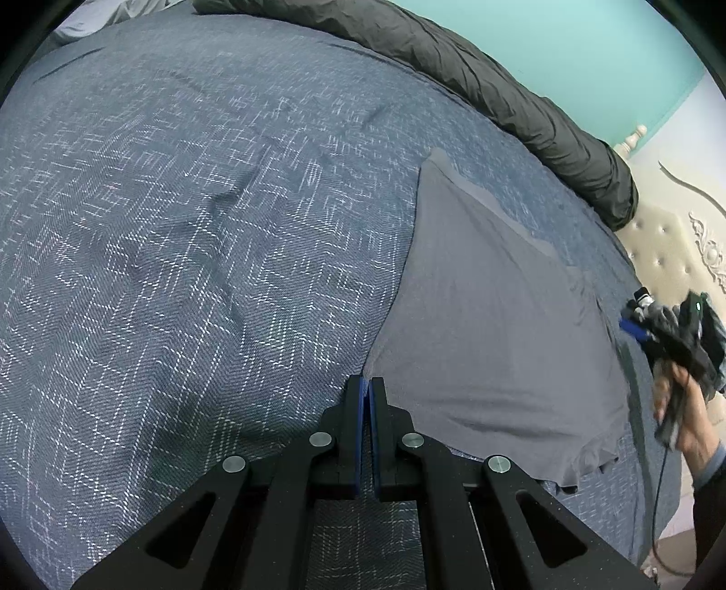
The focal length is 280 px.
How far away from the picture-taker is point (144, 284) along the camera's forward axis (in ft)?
0.263

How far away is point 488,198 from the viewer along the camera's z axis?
0.249m

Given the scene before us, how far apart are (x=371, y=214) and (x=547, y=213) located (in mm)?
378

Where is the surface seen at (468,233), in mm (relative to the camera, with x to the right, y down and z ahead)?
(78, -59, 200)

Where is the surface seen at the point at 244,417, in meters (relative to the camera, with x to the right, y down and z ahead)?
(-0.043, 0.037, 0.088)

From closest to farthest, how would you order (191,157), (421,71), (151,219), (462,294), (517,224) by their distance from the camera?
(151,219) → (191,157) → (462,294) → (517,224) → (421,71)

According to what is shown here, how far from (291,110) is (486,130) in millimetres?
531

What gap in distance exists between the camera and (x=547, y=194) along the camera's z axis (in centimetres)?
46.1

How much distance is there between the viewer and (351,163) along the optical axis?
167 mm

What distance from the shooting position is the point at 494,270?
19.6 centimetres

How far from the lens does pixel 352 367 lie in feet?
0.389

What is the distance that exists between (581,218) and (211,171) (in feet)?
2.747

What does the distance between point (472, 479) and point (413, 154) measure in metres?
0.238

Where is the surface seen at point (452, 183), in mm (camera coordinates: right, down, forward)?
(76, -111, 221)

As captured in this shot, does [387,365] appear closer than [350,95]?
Yes

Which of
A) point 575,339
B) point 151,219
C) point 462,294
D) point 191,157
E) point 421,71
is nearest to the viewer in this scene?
point 151,219

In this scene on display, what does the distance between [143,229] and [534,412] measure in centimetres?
23.5

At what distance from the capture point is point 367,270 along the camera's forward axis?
142 millimetres

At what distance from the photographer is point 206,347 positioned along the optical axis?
8.7 cm

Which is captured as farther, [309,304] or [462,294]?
[462,294]

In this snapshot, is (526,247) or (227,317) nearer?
(227,317)

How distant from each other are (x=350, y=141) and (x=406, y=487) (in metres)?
0.205

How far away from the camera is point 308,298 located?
118mm
